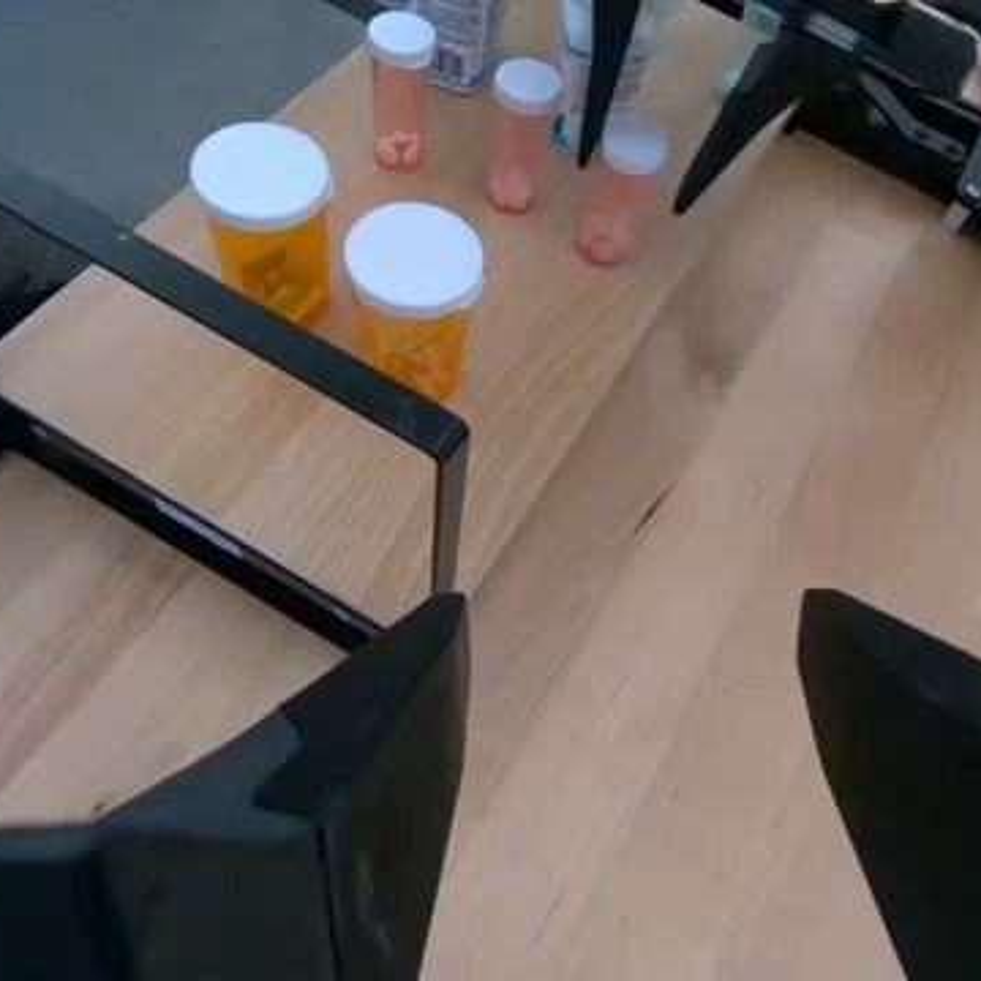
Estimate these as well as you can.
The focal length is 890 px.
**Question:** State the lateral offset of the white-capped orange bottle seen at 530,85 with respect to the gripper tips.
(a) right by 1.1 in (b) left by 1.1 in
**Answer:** (b) left by 1.1 in

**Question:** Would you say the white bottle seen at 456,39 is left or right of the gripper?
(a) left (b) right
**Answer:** (a) left

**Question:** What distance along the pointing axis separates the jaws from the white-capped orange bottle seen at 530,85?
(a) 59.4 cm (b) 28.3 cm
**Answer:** (b) 28.3 cm

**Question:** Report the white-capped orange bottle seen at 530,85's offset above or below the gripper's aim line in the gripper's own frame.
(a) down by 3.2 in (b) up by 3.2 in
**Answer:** (b) up by 3.2 in

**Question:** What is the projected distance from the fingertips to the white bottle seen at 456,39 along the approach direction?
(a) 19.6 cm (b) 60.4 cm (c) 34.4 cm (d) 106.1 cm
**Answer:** (c) 34.4 cm

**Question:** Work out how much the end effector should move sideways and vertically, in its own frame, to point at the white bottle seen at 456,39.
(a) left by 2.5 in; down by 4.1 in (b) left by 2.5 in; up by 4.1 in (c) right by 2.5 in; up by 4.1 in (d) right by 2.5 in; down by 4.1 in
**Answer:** (b) left by 2.5 in; up by 4.1 in

